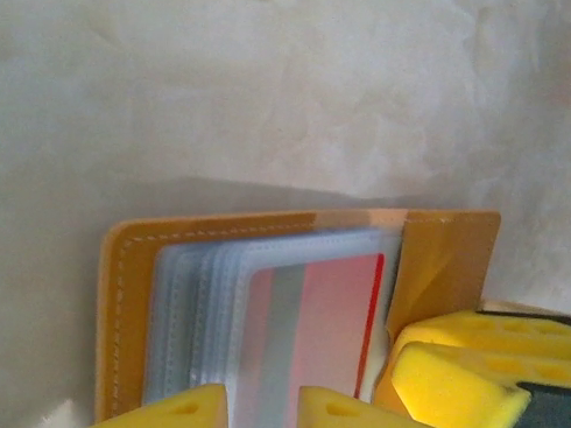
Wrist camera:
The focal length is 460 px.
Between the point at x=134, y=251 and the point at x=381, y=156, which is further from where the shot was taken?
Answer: point at x=381, y=156
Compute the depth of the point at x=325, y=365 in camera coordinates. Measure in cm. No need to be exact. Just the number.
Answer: 13
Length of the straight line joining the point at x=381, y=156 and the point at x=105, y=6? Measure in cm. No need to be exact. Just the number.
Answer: 9
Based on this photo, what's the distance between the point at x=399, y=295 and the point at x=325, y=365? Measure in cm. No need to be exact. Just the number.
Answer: 4
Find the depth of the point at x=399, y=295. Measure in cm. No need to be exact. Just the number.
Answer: 15
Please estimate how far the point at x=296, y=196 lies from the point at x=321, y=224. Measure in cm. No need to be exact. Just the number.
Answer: 1
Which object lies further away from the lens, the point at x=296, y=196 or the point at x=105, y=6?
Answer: point at x=296, y=196
